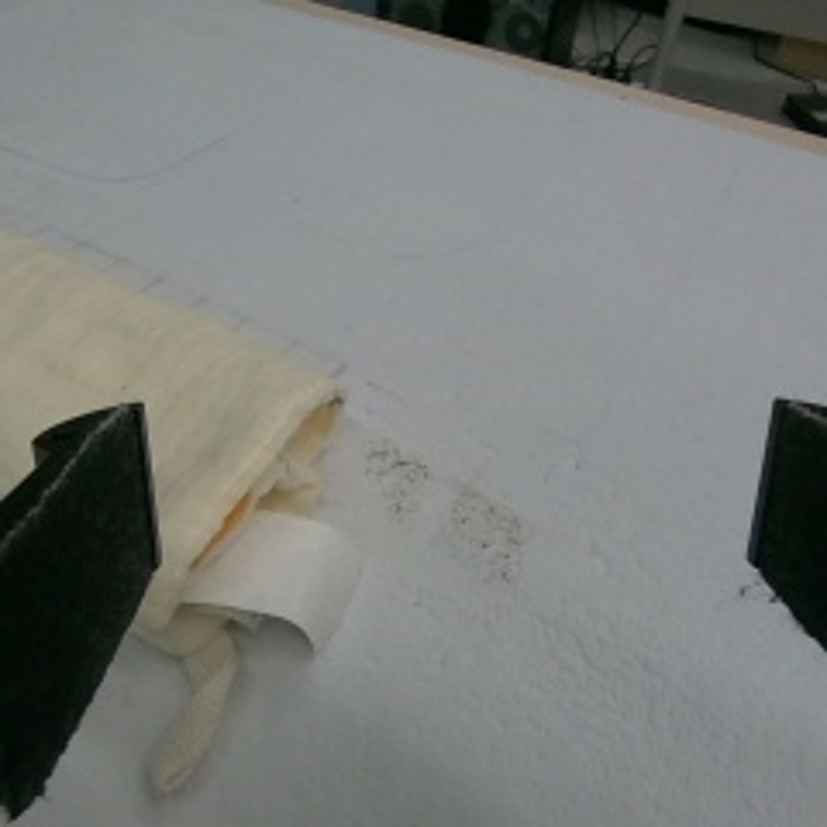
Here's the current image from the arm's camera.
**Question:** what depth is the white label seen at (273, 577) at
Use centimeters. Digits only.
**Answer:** 16.8

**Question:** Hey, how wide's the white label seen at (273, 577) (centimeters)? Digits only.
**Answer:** 3.1

